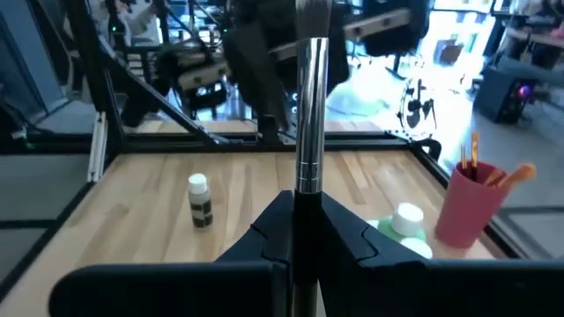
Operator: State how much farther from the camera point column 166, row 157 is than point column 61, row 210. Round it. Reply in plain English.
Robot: Roughly 0.17 m.
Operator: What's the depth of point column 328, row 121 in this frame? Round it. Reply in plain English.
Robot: The camera is 0.87 m from point column 328, row 121.
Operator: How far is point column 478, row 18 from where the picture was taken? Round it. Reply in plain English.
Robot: It's about 3.93 m away.
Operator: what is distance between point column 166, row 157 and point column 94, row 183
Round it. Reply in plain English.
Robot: About 0.16 m, straight-line.
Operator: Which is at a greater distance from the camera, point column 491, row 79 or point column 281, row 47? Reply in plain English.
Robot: The more distant is point column 491, row 79.
